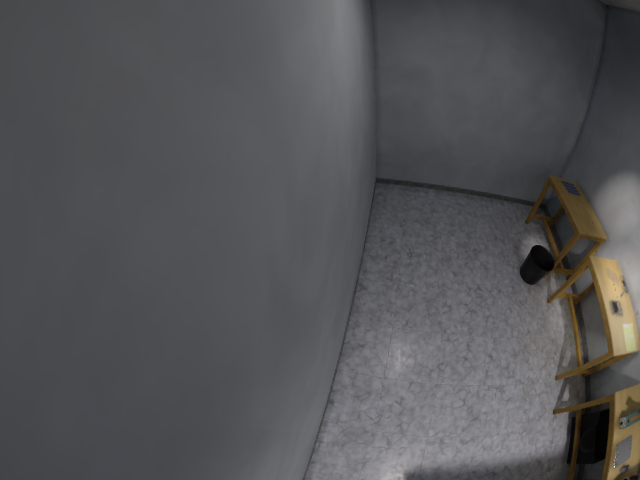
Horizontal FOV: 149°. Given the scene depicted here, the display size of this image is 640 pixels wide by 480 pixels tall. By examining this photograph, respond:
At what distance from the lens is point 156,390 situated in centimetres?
18.4

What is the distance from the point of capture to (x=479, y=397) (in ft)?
4.15

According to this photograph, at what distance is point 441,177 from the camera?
2541mm

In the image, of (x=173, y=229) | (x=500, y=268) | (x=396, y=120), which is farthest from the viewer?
(x=396, y=120)

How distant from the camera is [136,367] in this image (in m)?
0.16

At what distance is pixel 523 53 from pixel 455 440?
3153mm

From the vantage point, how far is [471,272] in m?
1.94

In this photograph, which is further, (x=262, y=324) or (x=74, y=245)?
(x=262, y=324)

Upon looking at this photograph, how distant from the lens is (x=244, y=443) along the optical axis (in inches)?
14.43

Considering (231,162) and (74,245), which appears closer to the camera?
(74,245)

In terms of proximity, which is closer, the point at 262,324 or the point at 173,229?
the point at 173,229

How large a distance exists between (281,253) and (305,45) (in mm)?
459

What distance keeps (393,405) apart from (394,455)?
378 mm

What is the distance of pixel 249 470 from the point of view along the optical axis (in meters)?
0.38

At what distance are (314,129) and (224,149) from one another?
1.152 feet

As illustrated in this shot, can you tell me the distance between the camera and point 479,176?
234.6 centimetres

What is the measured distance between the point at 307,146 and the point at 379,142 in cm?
219.9

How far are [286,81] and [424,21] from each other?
6.713ft

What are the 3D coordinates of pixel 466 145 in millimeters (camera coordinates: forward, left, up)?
(2133, -1539, 993)

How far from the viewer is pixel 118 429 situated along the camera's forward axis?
12.5cm

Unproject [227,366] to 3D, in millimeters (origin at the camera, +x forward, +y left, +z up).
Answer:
(318, 139, -190)

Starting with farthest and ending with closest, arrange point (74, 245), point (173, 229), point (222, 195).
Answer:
point (222, 195), point (173, 229), point (74, 245)

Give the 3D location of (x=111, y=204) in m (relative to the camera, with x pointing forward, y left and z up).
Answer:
(0.140, 0.160, 0.027)
